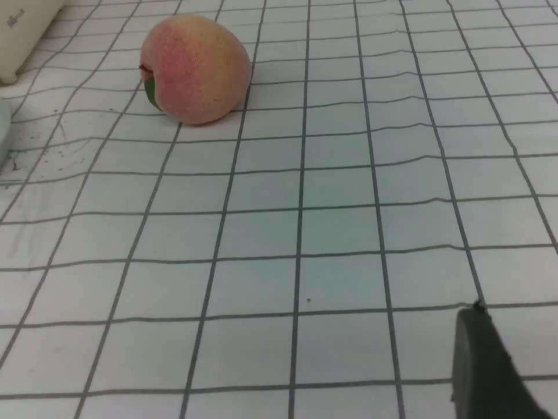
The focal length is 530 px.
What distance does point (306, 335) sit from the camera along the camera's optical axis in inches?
10.16

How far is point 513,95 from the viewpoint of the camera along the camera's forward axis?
394mm

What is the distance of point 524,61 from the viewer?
431 mm

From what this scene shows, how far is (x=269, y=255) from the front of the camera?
30.2 cm

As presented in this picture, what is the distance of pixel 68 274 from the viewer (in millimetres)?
311

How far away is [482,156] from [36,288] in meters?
0.283

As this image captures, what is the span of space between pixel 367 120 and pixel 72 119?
0.232m

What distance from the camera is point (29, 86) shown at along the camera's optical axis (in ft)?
1.611

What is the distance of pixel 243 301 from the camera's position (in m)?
0.279

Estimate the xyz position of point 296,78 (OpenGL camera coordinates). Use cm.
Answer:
(1.5, 11.1, -45.3)

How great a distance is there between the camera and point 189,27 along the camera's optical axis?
37.4 centimetres

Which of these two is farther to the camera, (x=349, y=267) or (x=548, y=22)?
(x=548, y=22)

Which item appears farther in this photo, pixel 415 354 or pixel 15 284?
pixel 15 284

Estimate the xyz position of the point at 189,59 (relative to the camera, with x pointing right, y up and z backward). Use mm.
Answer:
(-60, 101, -368)

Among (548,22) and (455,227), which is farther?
(548,22)

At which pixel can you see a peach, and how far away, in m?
(195, 68), 0.369 m

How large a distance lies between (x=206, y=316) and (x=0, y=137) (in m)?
0.243
